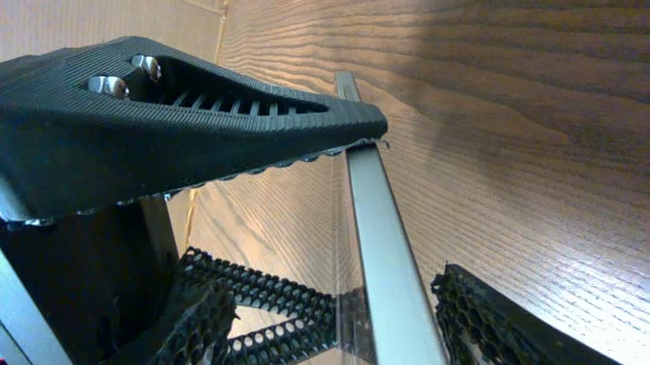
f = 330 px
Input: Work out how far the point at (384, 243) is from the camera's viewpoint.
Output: 0.049m.
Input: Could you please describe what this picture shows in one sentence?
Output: A close-up view shows black, ridged gripper parts around a long, flat silver-grey bar, with a brown wood-grain surface behind them.
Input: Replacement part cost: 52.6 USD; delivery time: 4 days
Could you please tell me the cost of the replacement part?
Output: 52.6 USD
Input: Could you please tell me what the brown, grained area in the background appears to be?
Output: A wooden surface
